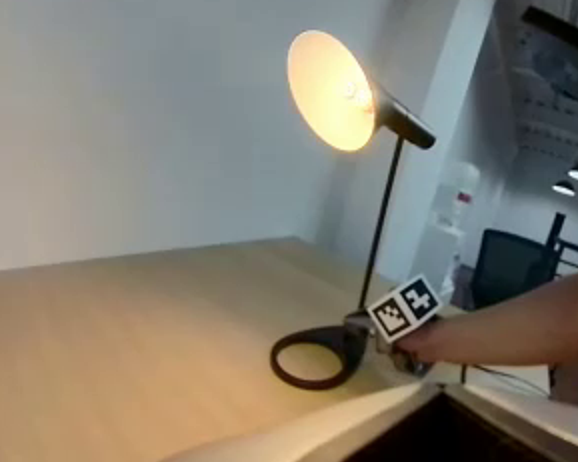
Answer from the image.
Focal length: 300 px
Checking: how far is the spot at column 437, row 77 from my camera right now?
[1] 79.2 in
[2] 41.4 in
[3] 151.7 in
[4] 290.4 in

2

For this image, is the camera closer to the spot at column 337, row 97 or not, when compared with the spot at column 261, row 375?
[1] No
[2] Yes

2

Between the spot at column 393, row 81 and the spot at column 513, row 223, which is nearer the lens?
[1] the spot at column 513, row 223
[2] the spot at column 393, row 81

2

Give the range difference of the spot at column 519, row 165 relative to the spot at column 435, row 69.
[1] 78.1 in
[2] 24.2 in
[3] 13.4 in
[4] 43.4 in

1

